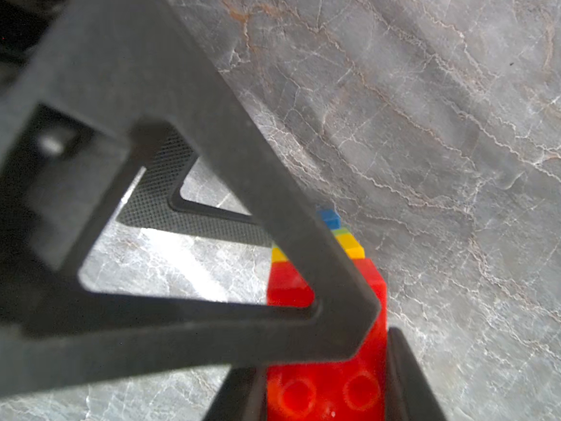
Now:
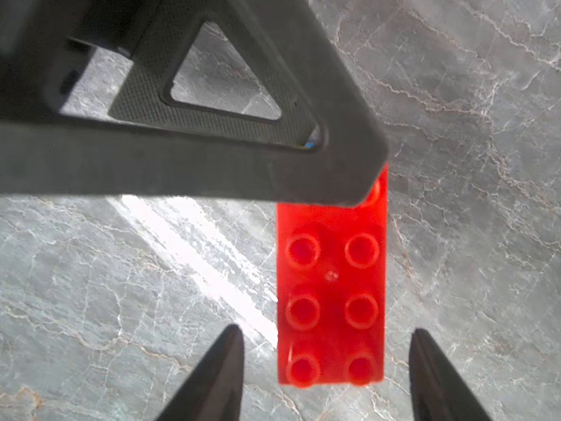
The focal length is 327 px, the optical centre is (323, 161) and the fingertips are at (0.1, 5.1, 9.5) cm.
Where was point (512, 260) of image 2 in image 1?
[491, 357]
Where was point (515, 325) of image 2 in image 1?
out of view
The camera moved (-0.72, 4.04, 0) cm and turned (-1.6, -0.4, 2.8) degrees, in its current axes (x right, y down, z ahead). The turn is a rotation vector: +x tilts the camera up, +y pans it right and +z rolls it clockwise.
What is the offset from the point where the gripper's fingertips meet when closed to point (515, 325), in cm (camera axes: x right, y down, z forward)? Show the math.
In image 1: out of view, so can't triangulate
Estimated depth ≈ 18.9 cm
Right of the camera ≈ 11.1 cm
Down from the camera ≈ 8.9 cm
Offset = (right, down, depth) − fingertips = (11.1, 8.9, 18.9) − (0.1, 5.1, 9.5) = (11.0, 3.8, 9.4) cm
Between the fingers? no
